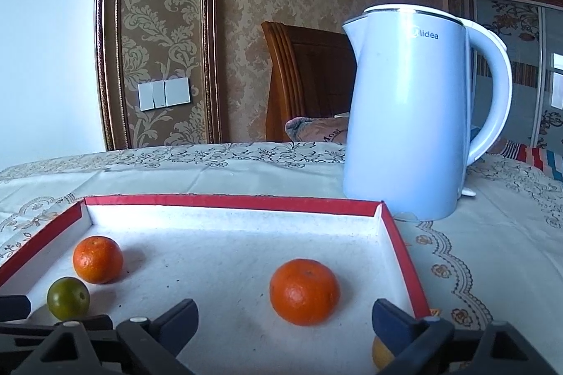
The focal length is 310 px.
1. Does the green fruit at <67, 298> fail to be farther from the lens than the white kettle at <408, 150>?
yes
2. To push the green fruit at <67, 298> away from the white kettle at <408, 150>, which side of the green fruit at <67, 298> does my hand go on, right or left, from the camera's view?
right
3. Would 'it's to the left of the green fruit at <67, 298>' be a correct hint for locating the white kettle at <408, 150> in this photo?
no
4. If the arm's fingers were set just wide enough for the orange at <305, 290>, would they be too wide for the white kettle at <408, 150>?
no
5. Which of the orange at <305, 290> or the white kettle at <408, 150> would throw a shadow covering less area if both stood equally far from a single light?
the orange
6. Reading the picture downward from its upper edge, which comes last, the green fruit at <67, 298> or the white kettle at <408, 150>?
the green fruit
